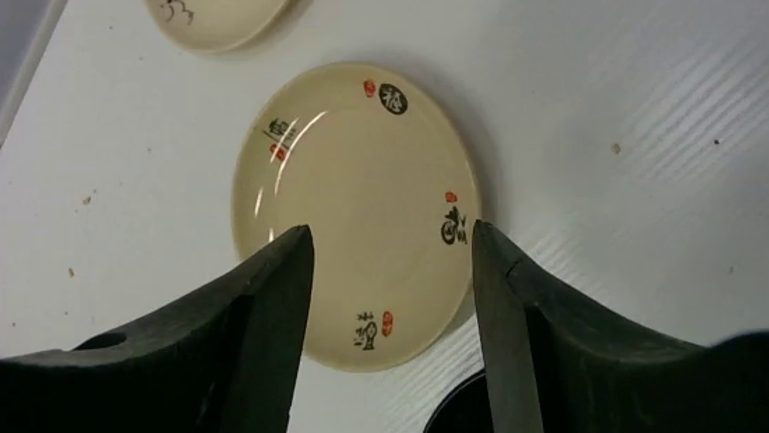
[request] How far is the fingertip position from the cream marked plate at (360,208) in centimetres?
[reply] approximately 13.1 cm
